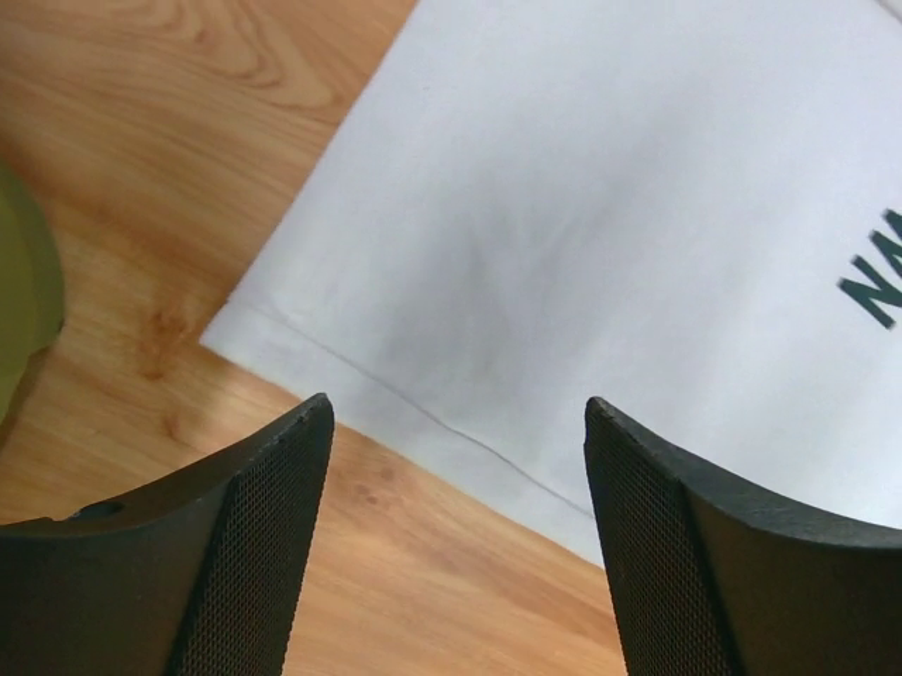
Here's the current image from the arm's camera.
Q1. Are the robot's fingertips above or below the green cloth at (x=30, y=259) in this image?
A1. The robot's fingertips appear below the green cloth at (x=30, y=259) in the image.

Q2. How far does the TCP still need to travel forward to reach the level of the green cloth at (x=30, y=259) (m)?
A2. About 0.038 m.

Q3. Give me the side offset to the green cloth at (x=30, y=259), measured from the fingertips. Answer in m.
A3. Something like 0.123 m left.

